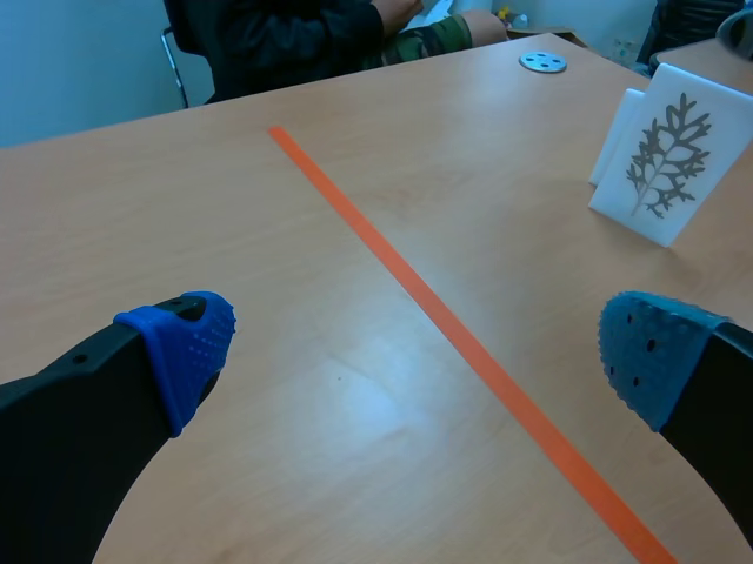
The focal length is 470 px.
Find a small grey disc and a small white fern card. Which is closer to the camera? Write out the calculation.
Small grey disc: at (539, 61), depth ≈ 69.3 cm
Small white fern card: at (688, 129), depth ≈ 38.5 cm
Depths: 38.5 < 69.3
Closer: small white fern card
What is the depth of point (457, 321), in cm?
36.9
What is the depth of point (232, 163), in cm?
49.3
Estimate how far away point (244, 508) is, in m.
0.27
